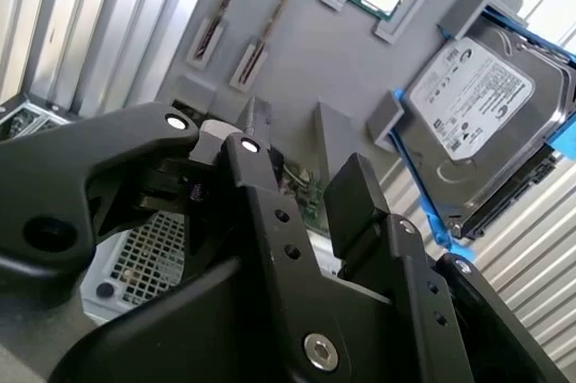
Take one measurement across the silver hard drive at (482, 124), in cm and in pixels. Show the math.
Real size ≈ 9.9 cm
Edge pixels: (426, 189), (546, 52)
Size in pixels = √((546 - 426)² + (189 - 52)²) = 182 px
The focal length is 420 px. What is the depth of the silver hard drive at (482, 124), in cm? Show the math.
Depth = focal length × real size / size in pixels = 420 × 9.9 / 182 = 22.8 cm
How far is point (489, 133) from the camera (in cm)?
23.2
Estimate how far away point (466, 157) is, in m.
0.241
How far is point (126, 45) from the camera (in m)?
0.330
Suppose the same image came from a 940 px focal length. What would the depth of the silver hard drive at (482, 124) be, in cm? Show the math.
Depth = focal length × real size / size in pixels = 940 × 9.9 / 182 = 51.1 cm
